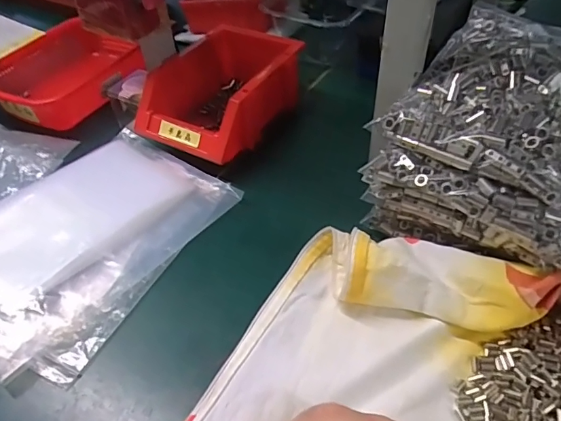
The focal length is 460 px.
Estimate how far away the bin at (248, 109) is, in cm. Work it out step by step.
Endpoints: (152, 71), (288, 110)
Physical size: about 16.7 cm
Size in the image = sqrt((288 - 152)^2 + (110 - 71)^2) = 141 px
Depth = focal length * physical size / size in the image = 460 * 16.7 / 141 = 54.5 cm
